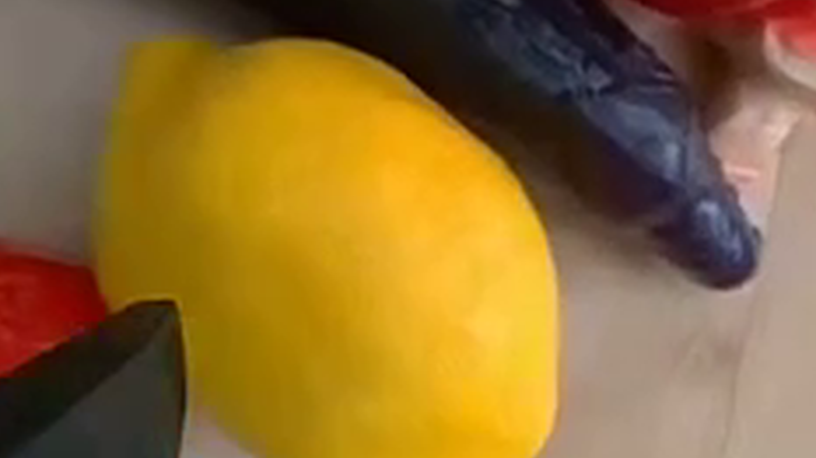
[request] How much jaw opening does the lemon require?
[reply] ~4.7 cm
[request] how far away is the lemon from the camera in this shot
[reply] ~13.0 cm
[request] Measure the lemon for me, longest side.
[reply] ~7.0 cm
